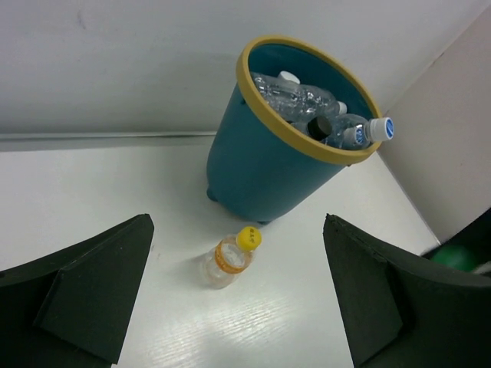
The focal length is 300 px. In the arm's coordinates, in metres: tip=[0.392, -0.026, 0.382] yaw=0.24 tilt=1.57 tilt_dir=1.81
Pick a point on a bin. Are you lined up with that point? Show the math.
Bin: at (265, 166)
Where the gripper would land if lowered vertically: (147, 359)
Gap right in the picture ~ 0.100 m
Gap up in the picture ~ 0.222 m
Picture right, in the arm's axes = (cos(yaw), sin(yaw)) = (cos(0.24), sin(0.24)) = (0.971, 0.238)
Picture up, in the arm's axes = (-sin(yaw), cos(yaw)) = (-0.238, 0.971)
Move = gap right * picture right + gap up * picture up = 0.100 * (0.971, 0.238) + 0.222 * (-0.238, 0.971) = (0.044, 0.239) m
New position = tip + move = (0.392, -0.026) + (0.044, 0.239) = (0.436, 0.213) m
Length of the move = sqrt(0.044**2 + 0.239**2) = 0.243 m
Lined up (within 0.02 m)? 0.243 >= 0.02, so no
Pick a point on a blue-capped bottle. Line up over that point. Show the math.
Blue-capped bottle: at (354, 133)
Where the gripper would land if lowered vertically: (147, 359)
Gap right in the picture ~ 0.192 m
Gap up in the picture ~ 0.232 m
Picture right, in the arm's axes = (cos(yaw), sin(yaw)) = (cos(0.24), sin(0.24)) = (0.971, 0.238)
Picture up, in the arm's axes = (-sin(yaw), cos(yaw)) = (-0.238, 0.971)
Move = gap right * picture right + gap up * picture up = 0.192 * (0.971, 0.238) + 0.232 * (-0.238, 0.971) = (0.131, 0.271) m
New position = tip + move = (0.392, -0.026) + (0.131, 0.271) = (0.523, 0.245) m
Length of the move = sqrt(0.131**2 + 0.271**2) = 0.301 m
Lined up before moving (within 0.02 m)? 0.301 >= 0.02, so no
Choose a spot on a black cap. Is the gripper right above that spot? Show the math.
Black cap: at (319, 126)
Where the gripper would land if lowered vertically: (147, 359)
Gap right in the picture ~ 0.134 m
Gap up in the picture ~ 0.219 m
Picture right, in the arm's axes = (cos(yaw), sin(yaw)) = (cos(0.24), sin(0.24)) = (0.971, 0.238)
Picture up, in the arm's axes = (-sin(yaw), cos(yaw)) = (-0.238, 0.971)
Move = gap right * picture right + gap up * picture up = 0.134 * (0.971, 0.238) + 0.219 * (-0.238, 0.971) = (0.078, 0.245) m
New position = tip + move = (0.392, -0.026) + (0.078, 0.245) = (0.470, 0.219) m
Length of the move = sqrt(0.078**2 + 0.245**2) = 0.257 m
Lined up (within 0.02 m)? 0.257 >= 0.02, so no
